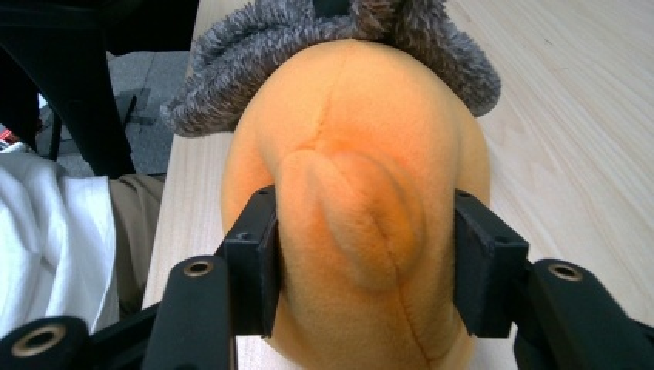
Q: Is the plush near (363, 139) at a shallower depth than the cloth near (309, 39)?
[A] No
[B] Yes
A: [B] Yes
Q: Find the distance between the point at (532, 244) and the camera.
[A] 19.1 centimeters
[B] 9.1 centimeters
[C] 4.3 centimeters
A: [A] 19.1 centimeters
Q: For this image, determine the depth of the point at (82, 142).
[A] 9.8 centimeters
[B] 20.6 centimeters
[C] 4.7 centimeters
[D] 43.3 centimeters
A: [D] 43.3 centimeters
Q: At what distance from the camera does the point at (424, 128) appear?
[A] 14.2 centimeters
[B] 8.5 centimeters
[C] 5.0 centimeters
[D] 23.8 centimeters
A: [B] 8.5 centimeters
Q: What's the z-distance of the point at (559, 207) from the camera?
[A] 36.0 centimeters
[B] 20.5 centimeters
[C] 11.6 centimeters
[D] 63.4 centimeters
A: [B] 20.5 centimeters
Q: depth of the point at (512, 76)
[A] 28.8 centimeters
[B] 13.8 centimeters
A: [A] 28.8 centimeters
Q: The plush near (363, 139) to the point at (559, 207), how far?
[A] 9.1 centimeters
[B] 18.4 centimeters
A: [B] 18.4 centimeters
